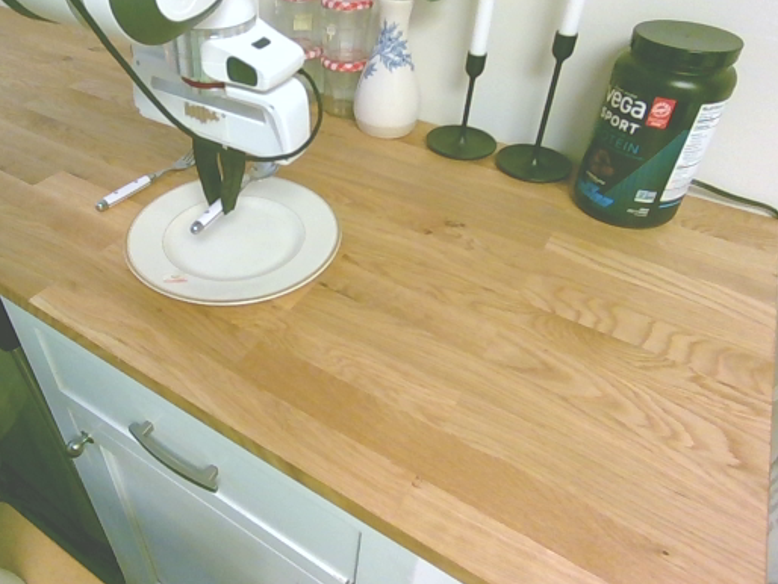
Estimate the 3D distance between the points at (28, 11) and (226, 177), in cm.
24.0
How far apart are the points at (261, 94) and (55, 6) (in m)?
0.175
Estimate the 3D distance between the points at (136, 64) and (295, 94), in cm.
17.7
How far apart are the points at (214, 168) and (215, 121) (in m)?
0.069
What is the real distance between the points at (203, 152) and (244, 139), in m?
0.071
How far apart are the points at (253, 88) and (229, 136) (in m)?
0.075
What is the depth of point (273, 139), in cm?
56.6
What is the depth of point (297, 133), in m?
0.562
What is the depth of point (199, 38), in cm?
51.5
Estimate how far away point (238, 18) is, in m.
0.517
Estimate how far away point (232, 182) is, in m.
0.646
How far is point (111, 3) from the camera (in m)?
0.413
